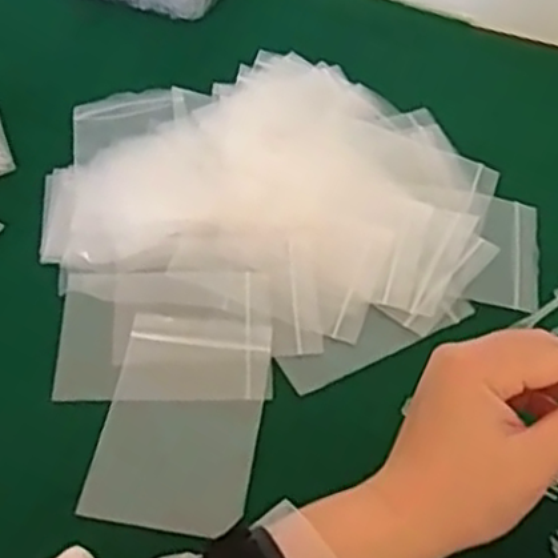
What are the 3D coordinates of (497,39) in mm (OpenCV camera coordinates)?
(180, -198, 717)

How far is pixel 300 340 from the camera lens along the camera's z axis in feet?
1.675

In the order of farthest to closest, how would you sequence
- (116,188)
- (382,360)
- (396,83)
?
(396,83) > (116,188) > (382,360)

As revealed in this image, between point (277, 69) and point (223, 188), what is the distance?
0.117 m

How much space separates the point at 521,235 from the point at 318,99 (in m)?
0.164

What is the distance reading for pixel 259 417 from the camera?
0.482 m

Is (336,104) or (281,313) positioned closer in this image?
(281,313)

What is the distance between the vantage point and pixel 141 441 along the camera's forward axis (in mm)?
471

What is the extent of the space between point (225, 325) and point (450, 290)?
0.136 m

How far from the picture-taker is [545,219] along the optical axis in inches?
23.00

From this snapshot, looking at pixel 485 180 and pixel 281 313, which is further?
pixel 485 180

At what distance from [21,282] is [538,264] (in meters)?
0.319

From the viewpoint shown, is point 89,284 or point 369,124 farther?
point 369,124

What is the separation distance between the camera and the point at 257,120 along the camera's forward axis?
59.2 cm

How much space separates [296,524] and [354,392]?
0.130 meters

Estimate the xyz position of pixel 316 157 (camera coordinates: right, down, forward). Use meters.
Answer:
(0.024, -0.081, 0.577)

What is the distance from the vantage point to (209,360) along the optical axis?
0.500m

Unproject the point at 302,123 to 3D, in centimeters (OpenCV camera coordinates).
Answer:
(1.6, -10.7, 59.4)

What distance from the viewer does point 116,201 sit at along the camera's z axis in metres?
0.562

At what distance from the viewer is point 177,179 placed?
22.38 inches

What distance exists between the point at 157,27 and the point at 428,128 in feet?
0.845

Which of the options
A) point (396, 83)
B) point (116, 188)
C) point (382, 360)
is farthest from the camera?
point (396, 83)

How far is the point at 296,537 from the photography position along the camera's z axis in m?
0.371
